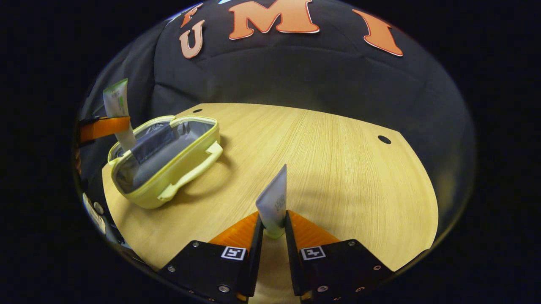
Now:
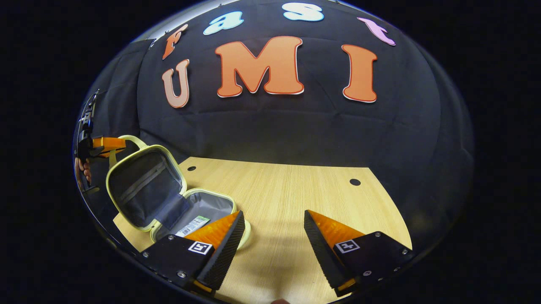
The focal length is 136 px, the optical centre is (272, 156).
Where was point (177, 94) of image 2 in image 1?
[191, 46]
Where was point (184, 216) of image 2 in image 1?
[163, 148]
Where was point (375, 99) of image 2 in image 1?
[402, 55]
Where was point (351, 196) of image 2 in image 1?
[380, 152]
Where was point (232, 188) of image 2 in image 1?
[229, 124]
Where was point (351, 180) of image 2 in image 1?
[379, 137]
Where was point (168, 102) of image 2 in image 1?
[183, 55]
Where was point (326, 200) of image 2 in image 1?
[345, 147]
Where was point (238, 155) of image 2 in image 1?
[248, 97]
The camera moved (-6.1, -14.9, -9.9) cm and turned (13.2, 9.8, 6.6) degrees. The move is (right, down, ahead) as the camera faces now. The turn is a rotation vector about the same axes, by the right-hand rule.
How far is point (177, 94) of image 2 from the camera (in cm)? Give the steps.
Match in image 1: (191, 46)
Lens distortion: too large to triangulate
Depth: about 51.7 cm
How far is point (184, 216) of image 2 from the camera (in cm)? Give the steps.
Match in image 1: (163, 148)
Lens distortion: too large to triangulate
Depth: about 33.7 cm
